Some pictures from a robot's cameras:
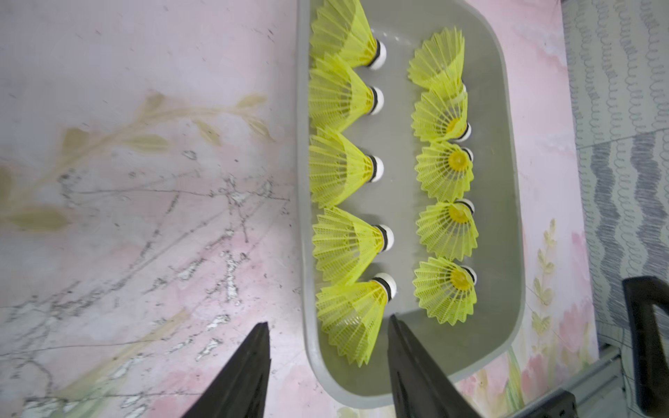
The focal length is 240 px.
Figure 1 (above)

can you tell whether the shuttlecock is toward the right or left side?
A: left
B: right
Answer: B
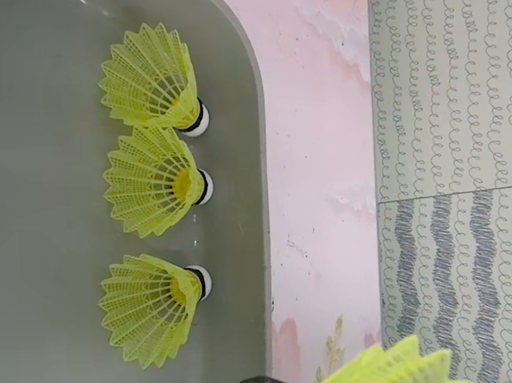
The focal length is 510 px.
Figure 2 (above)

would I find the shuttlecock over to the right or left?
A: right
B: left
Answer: B
